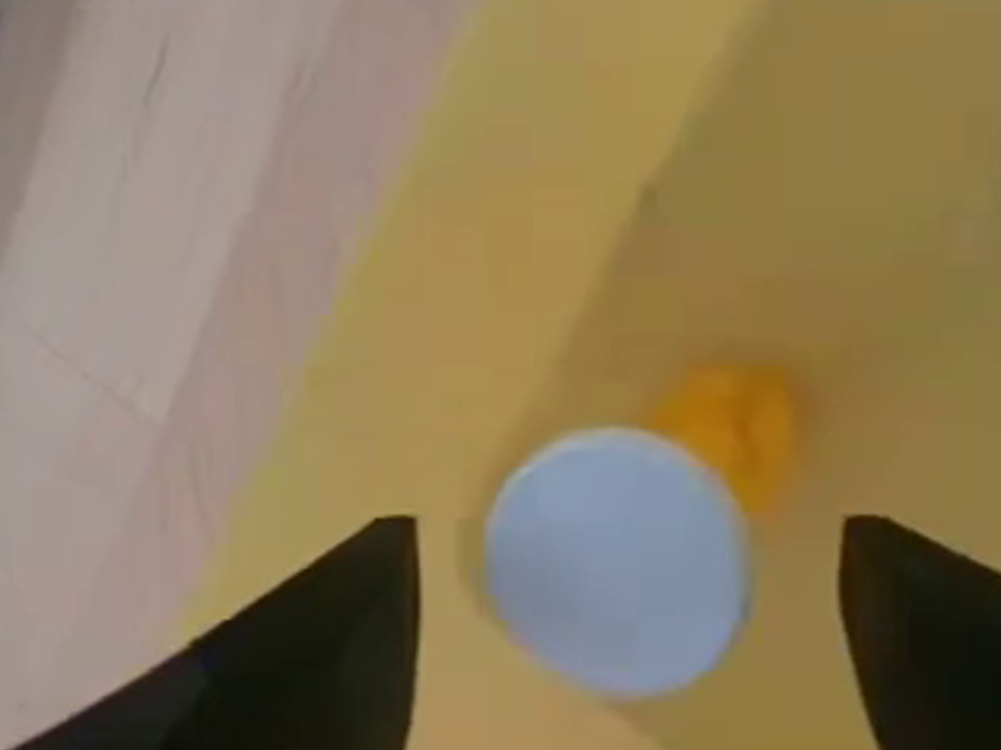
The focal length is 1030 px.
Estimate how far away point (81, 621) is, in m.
0.21
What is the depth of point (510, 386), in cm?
16.6
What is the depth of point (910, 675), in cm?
9.1
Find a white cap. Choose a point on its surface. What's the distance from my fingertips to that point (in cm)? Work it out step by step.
Where the fingertips would meet: pixel (637, 567), depth: about 11.0 cm
White cap: pixel (614, 525), depth: about 9.7 cm
Ahead = object depth - fingertip depth = 9.7 - 11.0 = -1.3 cm
Right of the fingertips: about -0.3 cm
Down from the fingertips: about -0.6 cm
Total distance = sqrt(ahead^2 + right^2 + down^2) = sqrt((-1.3)^2 + (-0.3)^2 + (-0.6)^2) = 1.5 cm
